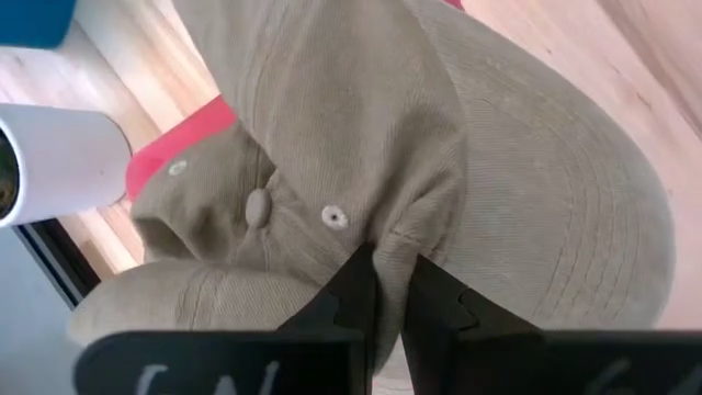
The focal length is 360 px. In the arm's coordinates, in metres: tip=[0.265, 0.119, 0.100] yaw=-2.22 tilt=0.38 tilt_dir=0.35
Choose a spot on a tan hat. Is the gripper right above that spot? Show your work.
Tan hat: pixel (415, 143)
Spot straight below the gripper: (430, 206)
Offset right in the image ~ 0.007 m (measured parallel to the ground, though from here the point appears left of the landing spot)
Offset up in the image ~ 0.037 m
Image right, in the arm's axes = (cos(yaw), sin(yaw)) = (cos(-2.22), sin(-2.22)) = (-0.605, -0.797)
Image up, in the arm's axes = (-sin(yaw), cos(yaw)) = (0.797, -0.605)
Move = offset right * image right + offset up * image up = 0.007 * (-0.605, -0.797) + 0.037 * (0.797, -0.605) = (0.025, -0.028) m
Goal = tip + move = (0.265, 0.119) + (0.025, -0.028) = (0.290, 0.091) m
Length of the move = sqrt(0.025**2 + (-0.028)**2) = 0.038 m
Lined up (within 0.02 m)? 0.038 >= 0.02, so no
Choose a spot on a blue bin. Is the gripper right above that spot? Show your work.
Blue bin: pixel (35, 20)
Spot straight below the gripper: (430, 206)
Offset right in the image ~ -0.264 m
Offset up in the image ~ 0.122 m
Image right, in the arm's axes = (cos(yaw), sin(yaw)) = (cos(-2.22), sin(-2.22)) = (-0.605, -0.797)
Image up, in the arm's axes = (-sin(yaw), cos(yaw)) = (0.797, -0.605)
Move = offset right * image right + offset up * image up = -0.264 * (-0.605, -0.797) + 0.122 * (0.797, -0.605) = (0.257, 0.137) m
Goal = tip + move = (0.265, 0.119) + (0.257, 0.137) = (0.522, 0.256) m
Length of the move = sqrt(0.257**2 + 0.137**2) = 0.291 m
Lined up (within 0.02 m)? 0.291 >= 0.02, so no
